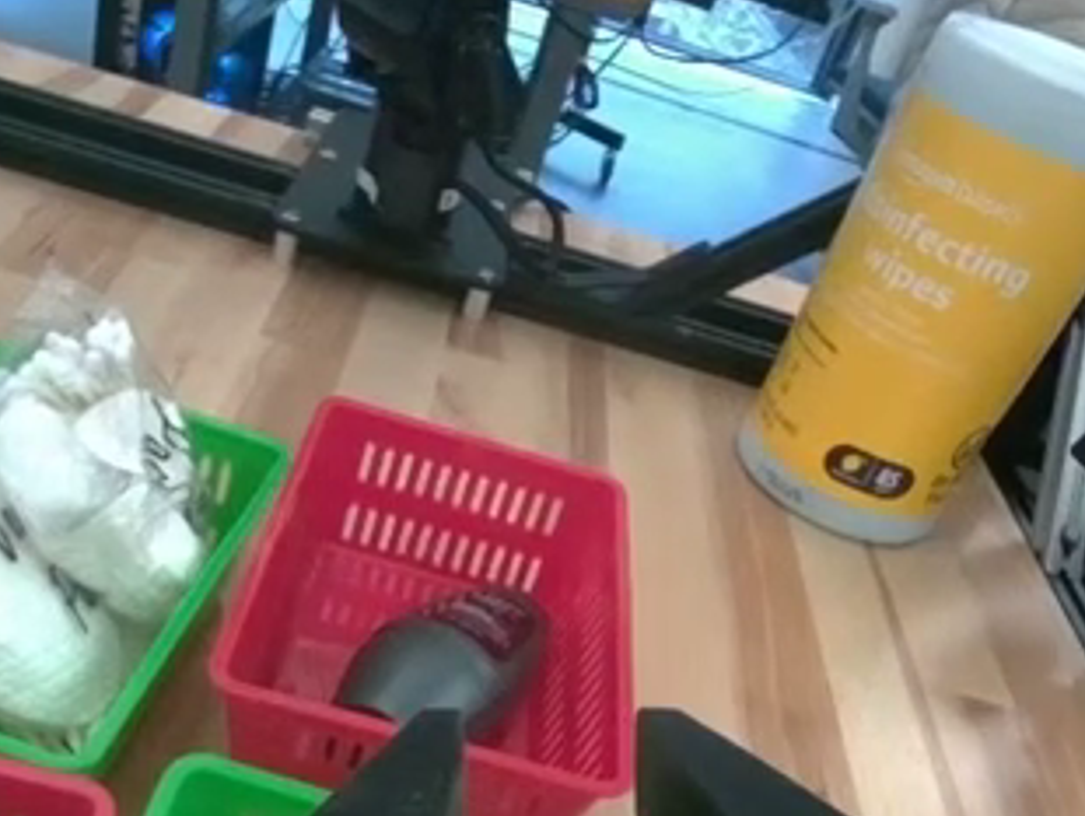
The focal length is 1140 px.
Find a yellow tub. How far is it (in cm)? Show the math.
Pixel: (953, 257)
Endpoints: (844, 214), (1051, 345)
Size in the image = √((1051 − 844)² + (345 − 214)²) = 245 px
True size ≈ 10.3 cm
Depth = focal length × true size ÷ size in the image = 1140 × 10.3 ÷ 245 = 47.9 cm
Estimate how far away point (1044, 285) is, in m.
0.457
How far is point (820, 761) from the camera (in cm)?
41.2
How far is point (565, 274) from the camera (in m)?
0.632
